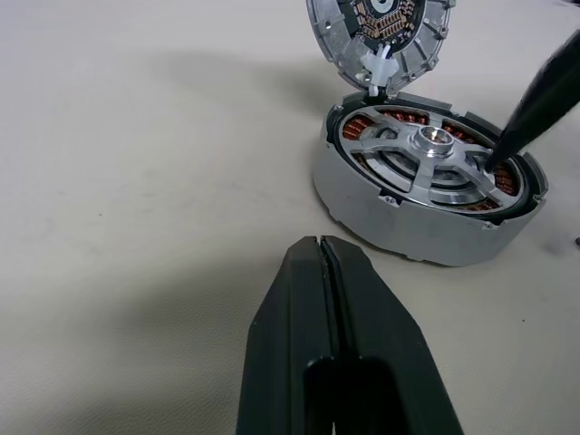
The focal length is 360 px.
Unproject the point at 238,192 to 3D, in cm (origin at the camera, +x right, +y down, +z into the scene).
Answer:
(-2.2, -1.1, 15.0)

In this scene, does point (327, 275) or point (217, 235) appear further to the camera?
point (217, 235)

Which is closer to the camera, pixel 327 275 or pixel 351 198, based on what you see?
pixel 327 275

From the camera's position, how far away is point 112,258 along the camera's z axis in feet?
0.384

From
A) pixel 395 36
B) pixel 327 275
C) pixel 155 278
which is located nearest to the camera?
pixel 327 275

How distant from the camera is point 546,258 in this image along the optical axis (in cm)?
15.7

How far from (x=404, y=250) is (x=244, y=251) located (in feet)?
0.194

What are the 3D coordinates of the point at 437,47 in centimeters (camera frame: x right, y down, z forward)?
(7.8, -9.1, 18.9)

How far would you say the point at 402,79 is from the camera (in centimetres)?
18.3

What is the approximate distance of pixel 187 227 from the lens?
0.131 metres

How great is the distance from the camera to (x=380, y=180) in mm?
139

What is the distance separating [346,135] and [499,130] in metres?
0.082

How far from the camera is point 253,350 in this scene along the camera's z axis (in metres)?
0.063

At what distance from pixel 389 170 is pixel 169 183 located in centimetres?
8.9

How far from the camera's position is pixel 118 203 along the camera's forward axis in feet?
0.442

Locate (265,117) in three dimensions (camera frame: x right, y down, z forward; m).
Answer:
(-0.014, -0.055, 0.194)

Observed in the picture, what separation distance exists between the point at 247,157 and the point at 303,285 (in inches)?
4.30

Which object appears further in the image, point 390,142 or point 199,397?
point 390,142

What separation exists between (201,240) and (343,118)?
8.2 centimetres

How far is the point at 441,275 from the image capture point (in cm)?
13.7

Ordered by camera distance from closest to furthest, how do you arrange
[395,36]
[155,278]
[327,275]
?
[327,275], [155,278], [395,36]

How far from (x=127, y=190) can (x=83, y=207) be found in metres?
0.017

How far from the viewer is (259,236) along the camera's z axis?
0.135 m
